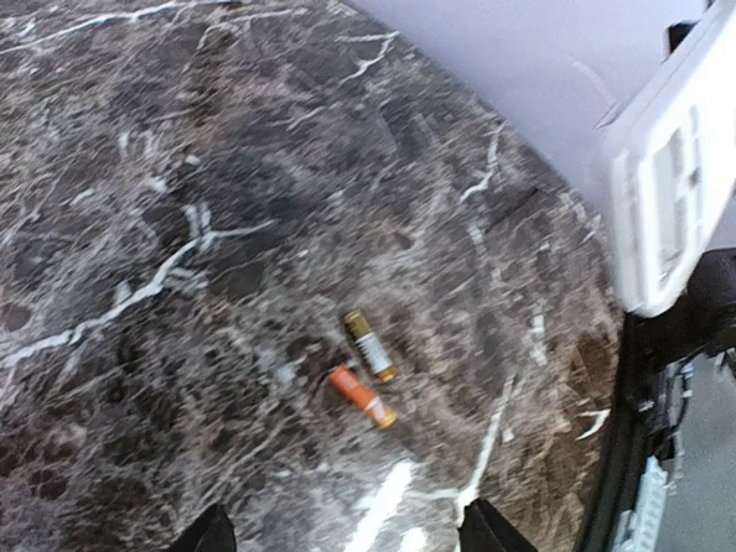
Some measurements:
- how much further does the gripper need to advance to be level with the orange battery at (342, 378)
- 4.9in
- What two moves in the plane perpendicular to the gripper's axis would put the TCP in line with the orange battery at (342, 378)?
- left by 0.1in / down by 1.7in
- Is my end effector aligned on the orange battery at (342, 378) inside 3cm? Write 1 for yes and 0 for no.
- 0
